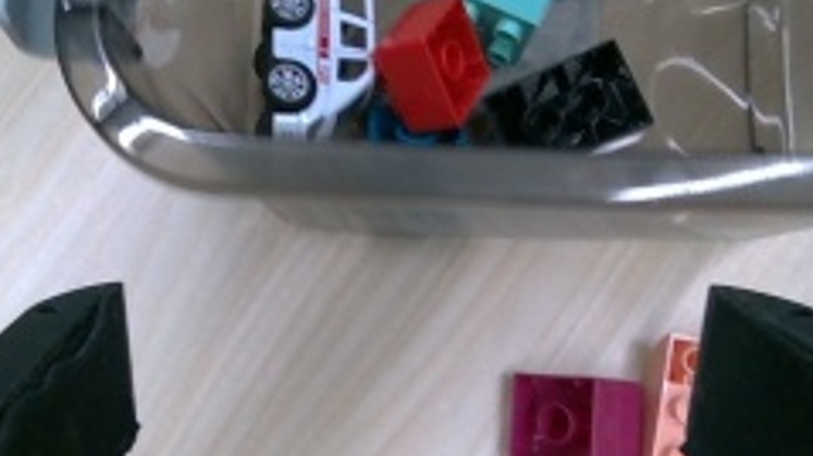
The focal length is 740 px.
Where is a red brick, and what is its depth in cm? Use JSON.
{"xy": [437, 59], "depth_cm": 23.1}
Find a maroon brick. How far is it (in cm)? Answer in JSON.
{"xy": [569, 423], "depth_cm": 23.7}
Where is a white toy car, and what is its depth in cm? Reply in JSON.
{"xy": [318, 35], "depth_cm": 23.3}
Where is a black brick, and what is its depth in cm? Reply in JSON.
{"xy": [569, 93], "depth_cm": 24.2}
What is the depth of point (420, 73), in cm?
22.9
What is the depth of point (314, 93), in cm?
22.9
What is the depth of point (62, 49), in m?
0.145
